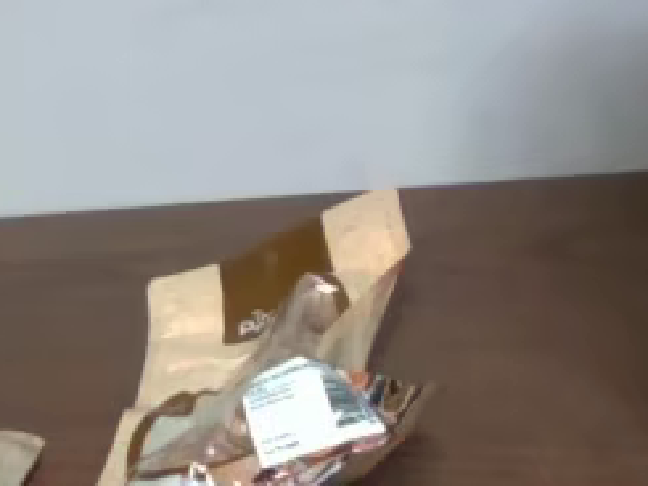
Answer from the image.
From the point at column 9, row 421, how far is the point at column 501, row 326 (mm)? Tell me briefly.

Best guess: 260 mm.

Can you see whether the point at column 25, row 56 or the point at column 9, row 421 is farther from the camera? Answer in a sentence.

I think the point at column 25, row 56.

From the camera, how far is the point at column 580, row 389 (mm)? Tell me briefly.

Around 408 mm.

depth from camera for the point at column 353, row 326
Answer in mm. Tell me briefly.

About 411 mm from the camera.

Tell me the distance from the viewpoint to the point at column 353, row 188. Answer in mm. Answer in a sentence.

The depth is 641 mm.

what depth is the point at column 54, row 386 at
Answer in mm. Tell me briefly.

About 446 mm.

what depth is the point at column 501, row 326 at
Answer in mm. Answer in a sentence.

It's 462 mm away.

